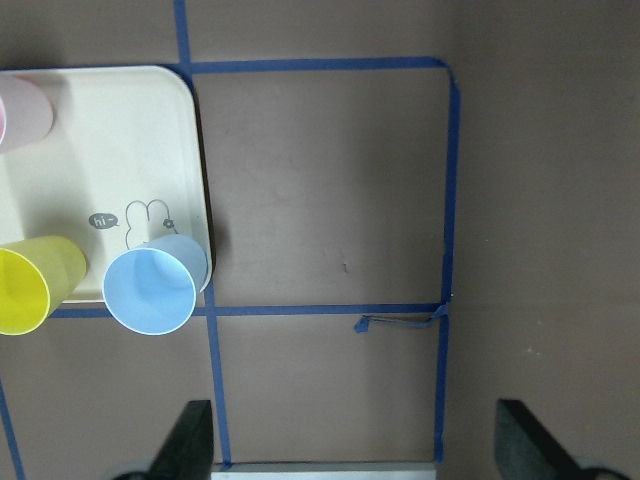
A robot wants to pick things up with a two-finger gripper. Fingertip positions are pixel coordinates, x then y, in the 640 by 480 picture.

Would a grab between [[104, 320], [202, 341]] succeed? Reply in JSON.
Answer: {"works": false, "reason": "slips"}

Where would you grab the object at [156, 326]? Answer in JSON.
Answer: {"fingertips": [[120, 244], [199, 313]]}

